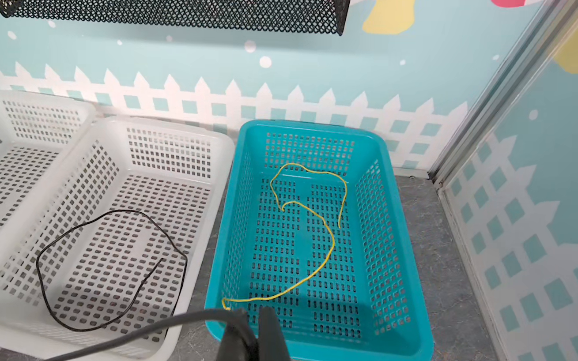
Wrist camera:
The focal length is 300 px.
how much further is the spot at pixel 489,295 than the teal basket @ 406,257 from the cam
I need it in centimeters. Approx. 13.4 centimeters
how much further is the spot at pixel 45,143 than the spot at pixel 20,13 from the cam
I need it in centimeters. Approx. 28.8 centimeters
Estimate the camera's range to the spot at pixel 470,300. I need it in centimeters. Approx. 52.4 centimeters
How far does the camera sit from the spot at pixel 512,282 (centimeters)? Approx. 52.1 centimeters
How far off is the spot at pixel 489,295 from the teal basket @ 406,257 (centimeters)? Approx. 24.3 centimeters
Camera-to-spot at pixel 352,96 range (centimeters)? Approx. 58.2 centimeters
